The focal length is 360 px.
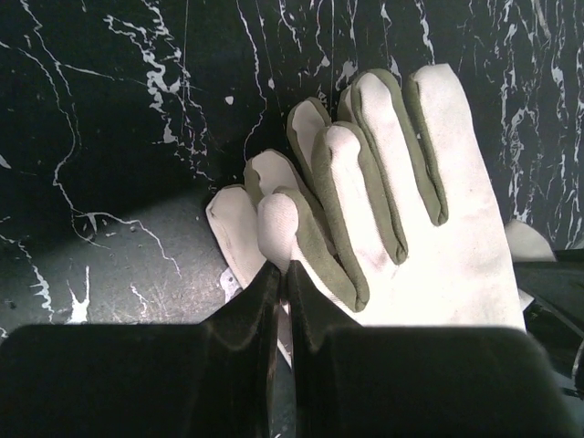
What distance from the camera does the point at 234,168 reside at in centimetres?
19.3

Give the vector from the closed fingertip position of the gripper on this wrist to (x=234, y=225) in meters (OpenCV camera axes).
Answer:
(-0.025, -0.017, 0.033)

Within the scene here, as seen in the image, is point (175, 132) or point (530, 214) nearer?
point (175, 132)

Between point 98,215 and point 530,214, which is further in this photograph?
point 530,214

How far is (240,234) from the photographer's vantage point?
0.600ft

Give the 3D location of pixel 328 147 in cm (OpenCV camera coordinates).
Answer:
(1.8, -3.1, 14.8)

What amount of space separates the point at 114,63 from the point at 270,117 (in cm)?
8.1

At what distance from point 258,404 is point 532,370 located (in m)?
0.046

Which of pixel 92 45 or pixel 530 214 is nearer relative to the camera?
pixel 92 45

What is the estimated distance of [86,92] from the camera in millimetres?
150

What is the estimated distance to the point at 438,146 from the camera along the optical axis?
0.183 m

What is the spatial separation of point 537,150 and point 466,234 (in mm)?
249

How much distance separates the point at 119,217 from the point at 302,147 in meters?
0.096

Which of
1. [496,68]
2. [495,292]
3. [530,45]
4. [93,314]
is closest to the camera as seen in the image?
[93,314]

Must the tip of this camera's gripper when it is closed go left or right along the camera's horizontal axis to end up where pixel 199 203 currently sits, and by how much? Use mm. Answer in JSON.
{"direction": "left", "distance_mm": 44}

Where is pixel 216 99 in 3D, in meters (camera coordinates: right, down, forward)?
(-0.035, -0.062, 0.180)

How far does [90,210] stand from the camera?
6.30 inches

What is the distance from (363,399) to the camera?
1.18 inches

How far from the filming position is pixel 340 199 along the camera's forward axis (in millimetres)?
154

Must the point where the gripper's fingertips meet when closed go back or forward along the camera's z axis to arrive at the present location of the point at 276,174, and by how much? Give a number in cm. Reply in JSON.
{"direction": "forward", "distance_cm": 2.6}

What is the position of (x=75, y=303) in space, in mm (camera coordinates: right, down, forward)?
(-97, 38, 164)

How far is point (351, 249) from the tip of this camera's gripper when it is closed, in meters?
0.034

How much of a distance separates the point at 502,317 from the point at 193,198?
19.4cm

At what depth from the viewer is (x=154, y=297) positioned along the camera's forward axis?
184 millimetres

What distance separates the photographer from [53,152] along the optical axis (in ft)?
0.486

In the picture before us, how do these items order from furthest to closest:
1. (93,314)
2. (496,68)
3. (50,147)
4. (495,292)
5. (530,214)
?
(530,214) → (496,68) → (495,292) → (93,314) → (50,147)

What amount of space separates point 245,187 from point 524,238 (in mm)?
191
